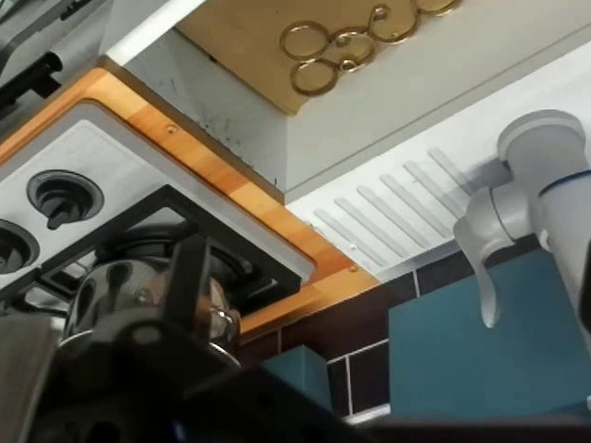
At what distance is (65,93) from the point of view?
0.401 meters

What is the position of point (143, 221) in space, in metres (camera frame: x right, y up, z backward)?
(-0.101, 0.000, -0.458)

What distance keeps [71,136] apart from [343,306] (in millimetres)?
257

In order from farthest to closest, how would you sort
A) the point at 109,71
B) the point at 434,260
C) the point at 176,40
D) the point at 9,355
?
the point at 434,260
the point at 176,40
the point at 109,71
the point at 9,355

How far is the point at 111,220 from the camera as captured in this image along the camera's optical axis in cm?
46.0

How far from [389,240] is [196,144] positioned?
161mm

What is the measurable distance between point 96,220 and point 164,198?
0.058 metres

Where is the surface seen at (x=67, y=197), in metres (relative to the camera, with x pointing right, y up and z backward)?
(-0.145, 0.015, -0.433)

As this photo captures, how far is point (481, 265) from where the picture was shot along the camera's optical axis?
1.312ft

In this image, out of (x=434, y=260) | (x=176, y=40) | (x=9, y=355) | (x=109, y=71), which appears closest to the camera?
(x=9, y=355)

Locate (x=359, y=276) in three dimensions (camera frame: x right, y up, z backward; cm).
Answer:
(4.9, -4.2, -53.8)

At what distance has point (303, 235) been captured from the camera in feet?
1.652

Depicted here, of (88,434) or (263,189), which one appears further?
(263,189)

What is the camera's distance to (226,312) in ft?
1.569

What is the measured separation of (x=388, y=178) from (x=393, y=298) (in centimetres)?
11.4

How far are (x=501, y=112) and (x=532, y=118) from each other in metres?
0.018

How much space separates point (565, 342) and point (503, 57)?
16.6cm

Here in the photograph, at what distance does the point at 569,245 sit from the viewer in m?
0.353

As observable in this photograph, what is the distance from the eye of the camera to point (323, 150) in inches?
18.95

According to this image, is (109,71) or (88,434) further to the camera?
(109,71)

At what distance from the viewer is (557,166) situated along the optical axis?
1.282ft

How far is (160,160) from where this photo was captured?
1.417ft

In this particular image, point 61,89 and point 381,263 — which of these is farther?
point 381,263
